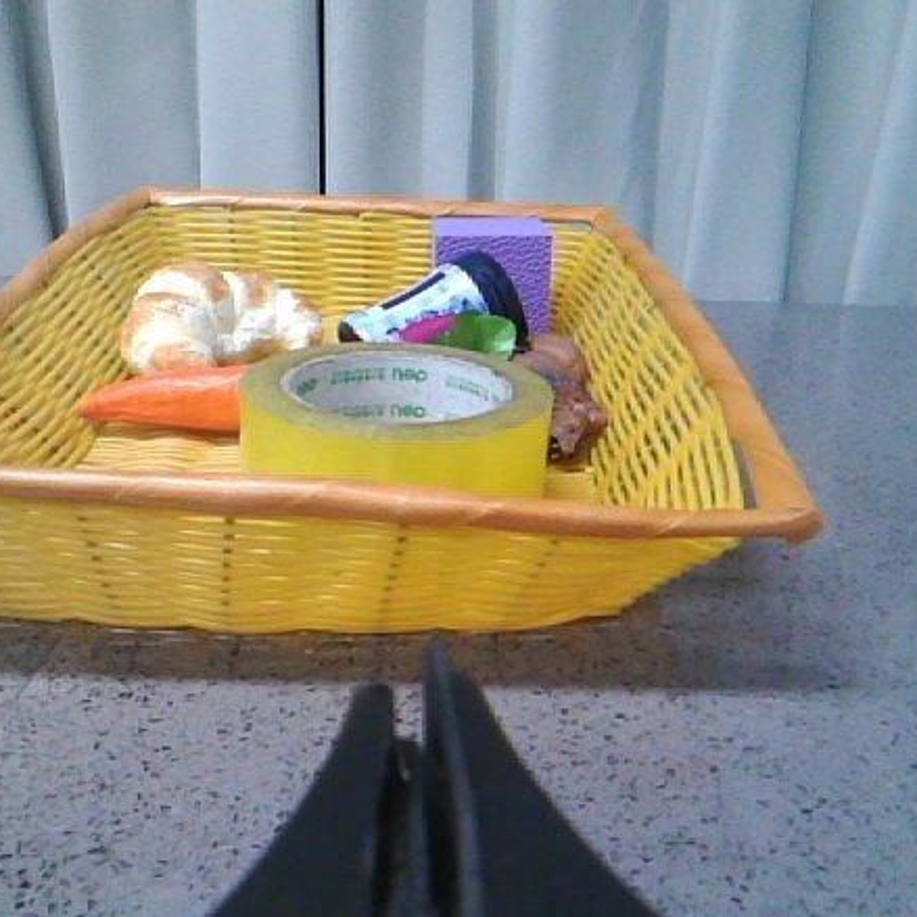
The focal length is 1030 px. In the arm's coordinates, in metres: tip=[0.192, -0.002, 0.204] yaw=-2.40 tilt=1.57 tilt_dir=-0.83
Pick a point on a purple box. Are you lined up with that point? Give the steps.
Purple box: pixel (527, 251)
Going straight down, the gripper lands: below the picture
Offset right in the picture ≈ 0.057 m
Offset up in the picture ≈ 0.429 m
Picture right, in the arm's axes = (cos(yaw), sin(yaw)) = (cos(-2.40), sin(-2.40)) = (-0.737, -0.675)
Picture up, in the arm's axes = (-sin(yaw), cos(yaw)) = (0.675, -0.737)
Move = offset right * picture right + offset up * picture up = 0.057 * (-0.737, -0.675) + 0.429 * (0.675, -0.737) = (0.248, -0.355) m
Target = tip + move = (0.192, -0.002) + (0.248, -0.355) = (0.440, -0.357) m
Distance to move = sqrt(0.248^2 + (-0.355)^2) = 0.433 m
Lined up (within 0.02 m)? 0.433 >= 0.02, so no
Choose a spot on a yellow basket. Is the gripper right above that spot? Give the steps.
Yellow basket: pixel (280, 548)
Going straight down, the gripper lands: below the picture
Offset right in the picture ≈ -0.037 m
Offset up in the picture ≈ 0.156 m
Picture right, in the arm's axes = (cos(yaw), sin(yaw)) = (cos(-2.40), sin(-2.40)) = (-0.737, -0.675)
Picture up, in the arm's axes = (-sin(yaw), cos(yaw)) = (0.675, -0.737)
Move = offset right * picture right + offset up * picture up = -0.037 * (-0.737, -0.675) + 0.156 * (0.675, -0.737) = (0.133, -0.090) m
Target = tip + move = (0.192, -0.002) + (0.133, -0.090) = (0.325, -0.092) m
Distance to move = sqrt(0.133^2 + (-0.090)^2) = 0.161 m
Lined up (within 0.02 m)? 0.161 >= 0.02, so no
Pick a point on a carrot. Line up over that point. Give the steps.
Carrot: pixel (166, 397)
Going straight down, the gripper lands: below the picture
Offset right in the picture ≈ -0.105 m
Offset up in the picture ≈ 0.318 m
Picture right, in the arm's axes = (cos(yaw), sin(yaw)) = (cos(-2.40), sin(-2.40)) = (-0.737, -0.675)
Picture up, in the arm's axes = (-sin(yaw), cos(yaw)) = (0.675, -0.737)
Move = offset right * picture right + offset up * picture up = -0.105 * (-0.737, -0.675) + 0.318 * (0.675, -0.737) = (0.292, -0.163) m
Target = tip + move = (0.192, -0.002) + (0.292, -0.163) = (0.484, -0.165) m
Distance to move = sqrt(0.292^2 + (-0.163)^2) = 0.334 m
Already lined up (within 0.02 m)? 0.334 >= 0.02, so no
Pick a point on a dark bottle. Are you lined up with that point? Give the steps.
Dark bottle: pixel (437, 306)
Going straight down, the gripper lands: below the picture
Offset right in the picture ≈ 0.010 m
Offset up in the picture ≈ 0.369 m
Picture right, in the arm's axes = (cos(yaw), sin(yaw)) = (cos(-2.40), sin(-2.40)) = (-0.737, -0.675)
Picture up, in the arm's axes = (-sin(yaw), cos(yaw)) = (0.675, -0.737)
Move = offset right * picture right + offset up * picture up = 0.010 * (-0.737, -0.675) + 0.369 * (0.675, -0.737) = (0.242, -0.279) m
Target = tip + move = (0.192, -0.002) + (0.242, -0.279) = (0.434, -0.281) m
Distance to move = sqrt(0.242^2 + (-0.279)^2) = 0.369 m
Lined up (within 0.02 m)? 0.369 >= 0.02, so no
